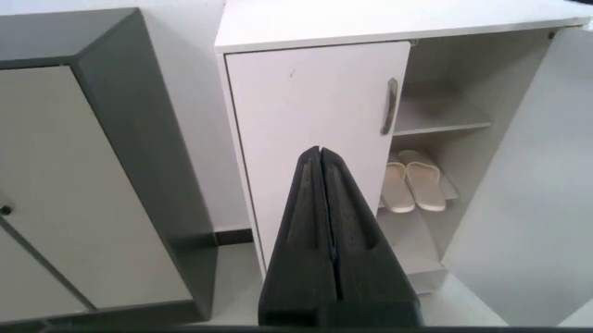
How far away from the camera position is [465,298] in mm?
864

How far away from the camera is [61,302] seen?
2.232 ft

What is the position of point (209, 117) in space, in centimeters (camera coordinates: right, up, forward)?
(-20.4, 12.7, 71.8)

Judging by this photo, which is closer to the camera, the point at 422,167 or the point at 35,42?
the point at 35,42

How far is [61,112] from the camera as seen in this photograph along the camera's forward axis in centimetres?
39.9

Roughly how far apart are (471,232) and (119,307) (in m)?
0.836

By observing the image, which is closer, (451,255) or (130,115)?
(130,115)

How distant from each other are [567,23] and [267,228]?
56.3 centimetres

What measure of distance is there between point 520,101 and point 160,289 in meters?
0.819

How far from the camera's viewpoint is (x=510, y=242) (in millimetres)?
595

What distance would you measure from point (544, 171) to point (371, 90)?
338mm

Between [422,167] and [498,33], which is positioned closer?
[498,33]

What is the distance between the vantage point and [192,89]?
66.8 cm

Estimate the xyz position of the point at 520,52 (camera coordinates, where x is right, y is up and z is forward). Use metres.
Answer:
(0.380, 0.203, 0.510)

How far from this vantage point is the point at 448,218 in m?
0.741

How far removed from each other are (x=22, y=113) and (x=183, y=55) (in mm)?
305

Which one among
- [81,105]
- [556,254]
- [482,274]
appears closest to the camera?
[81,105]

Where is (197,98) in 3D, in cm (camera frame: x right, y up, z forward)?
(-22.1, 16.5, 68.2)

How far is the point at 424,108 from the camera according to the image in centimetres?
61.7

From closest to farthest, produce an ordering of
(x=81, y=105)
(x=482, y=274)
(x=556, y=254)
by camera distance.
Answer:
(x=81, y=105)
(x=556, y=254)
(x=482, y=274)

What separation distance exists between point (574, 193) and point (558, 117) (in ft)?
0.403

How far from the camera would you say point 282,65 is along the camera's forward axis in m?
0.389

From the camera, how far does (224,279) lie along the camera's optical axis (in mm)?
917
